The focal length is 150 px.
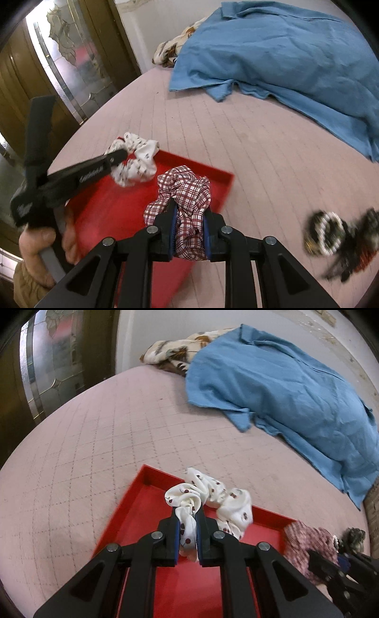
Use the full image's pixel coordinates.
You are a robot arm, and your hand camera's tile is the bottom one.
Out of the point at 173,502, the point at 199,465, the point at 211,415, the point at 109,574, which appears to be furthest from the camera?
the point at 211,415

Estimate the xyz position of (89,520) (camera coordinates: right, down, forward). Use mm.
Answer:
(-118, 61, 136)

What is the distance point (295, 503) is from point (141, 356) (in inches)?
29.59

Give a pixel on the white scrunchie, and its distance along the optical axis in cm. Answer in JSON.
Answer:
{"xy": [213, 497], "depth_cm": 12.5}

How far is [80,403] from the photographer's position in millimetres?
278

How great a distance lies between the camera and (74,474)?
0.17 meters

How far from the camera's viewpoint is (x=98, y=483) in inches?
6.65

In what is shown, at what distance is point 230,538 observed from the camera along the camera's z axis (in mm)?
73

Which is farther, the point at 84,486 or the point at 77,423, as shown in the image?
the point at 77,423

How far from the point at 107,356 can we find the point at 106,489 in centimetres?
88.0

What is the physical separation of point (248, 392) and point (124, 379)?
0.38m

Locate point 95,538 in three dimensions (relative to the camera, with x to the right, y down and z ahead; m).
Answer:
(-0.105, 0.078, 0.125)

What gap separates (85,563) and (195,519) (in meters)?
0.14

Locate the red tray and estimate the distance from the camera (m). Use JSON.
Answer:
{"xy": [147, 506], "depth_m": 0.162}

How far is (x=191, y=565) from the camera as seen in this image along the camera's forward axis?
132 millimetres

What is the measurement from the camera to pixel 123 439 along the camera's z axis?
0.23 metres

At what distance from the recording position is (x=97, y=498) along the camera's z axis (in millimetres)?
156

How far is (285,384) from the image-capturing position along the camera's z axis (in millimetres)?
306

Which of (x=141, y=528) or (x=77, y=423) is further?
(x=77, y=423)
